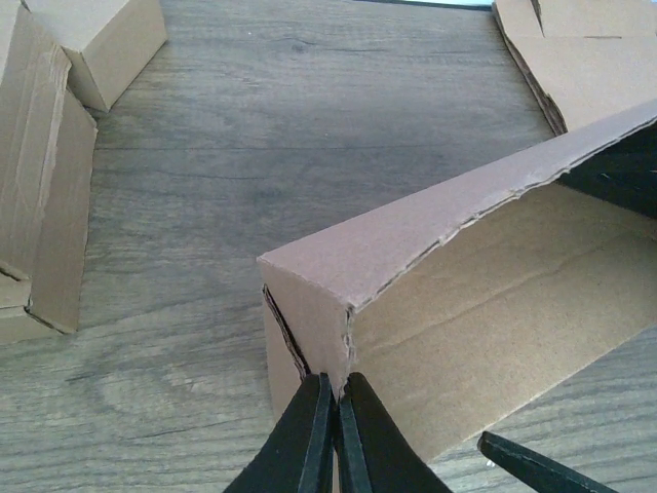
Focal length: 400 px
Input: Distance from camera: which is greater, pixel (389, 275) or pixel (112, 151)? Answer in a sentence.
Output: It's pixel (112, 151).
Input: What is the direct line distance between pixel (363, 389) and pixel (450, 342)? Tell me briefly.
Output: roughly 39 mm
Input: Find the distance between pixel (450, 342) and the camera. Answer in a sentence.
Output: It's roughly 109 mm from the lens.
